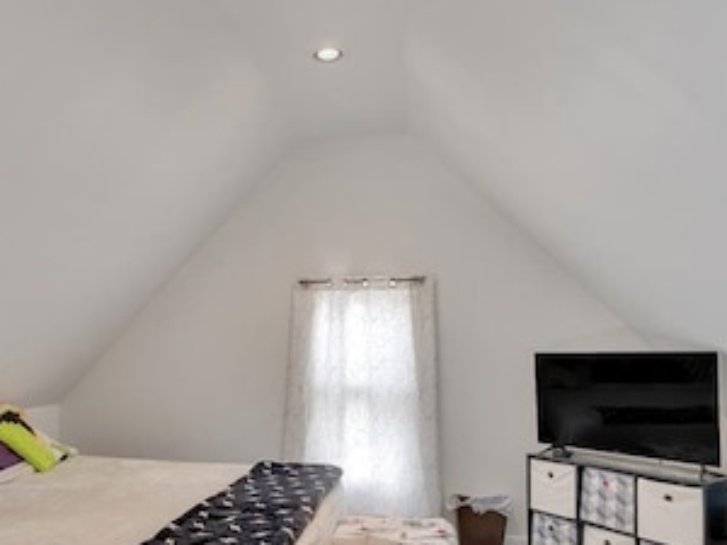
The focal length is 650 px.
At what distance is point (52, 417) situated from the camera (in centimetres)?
445

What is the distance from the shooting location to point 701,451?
3.33 m

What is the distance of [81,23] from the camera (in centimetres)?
226

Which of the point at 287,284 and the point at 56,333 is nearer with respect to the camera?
the point at 56,333

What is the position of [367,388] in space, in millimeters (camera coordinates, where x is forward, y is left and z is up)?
(4268, 2, -780)

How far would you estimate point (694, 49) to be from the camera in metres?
1.80

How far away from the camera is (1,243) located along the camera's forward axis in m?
2.70

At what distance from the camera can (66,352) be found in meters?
4.05

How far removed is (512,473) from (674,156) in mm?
2510

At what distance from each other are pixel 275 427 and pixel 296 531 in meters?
2.17

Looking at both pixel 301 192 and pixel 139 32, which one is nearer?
pixel 139 32

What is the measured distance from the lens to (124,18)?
2409 millimetres

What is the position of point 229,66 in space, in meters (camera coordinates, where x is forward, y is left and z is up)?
(3.14, 0.66, 0.95)

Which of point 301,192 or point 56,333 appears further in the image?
point 301,192

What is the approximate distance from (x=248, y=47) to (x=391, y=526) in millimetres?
2290

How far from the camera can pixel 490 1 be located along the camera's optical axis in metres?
2.30

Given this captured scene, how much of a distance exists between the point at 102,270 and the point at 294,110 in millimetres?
1464

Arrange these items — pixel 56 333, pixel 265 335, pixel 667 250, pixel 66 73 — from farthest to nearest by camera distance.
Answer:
pixel 265 335, pixel 56 333, pixel 667 250, pixel 66 73

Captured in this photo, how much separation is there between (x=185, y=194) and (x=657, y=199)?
2.46 m

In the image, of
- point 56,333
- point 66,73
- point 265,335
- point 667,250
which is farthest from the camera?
point 265,335

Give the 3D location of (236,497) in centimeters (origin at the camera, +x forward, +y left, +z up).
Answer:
(263, 55, -97)

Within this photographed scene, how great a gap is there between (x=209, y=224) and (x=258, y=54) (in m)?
1.53

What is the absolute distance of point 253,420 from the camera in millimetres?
4395
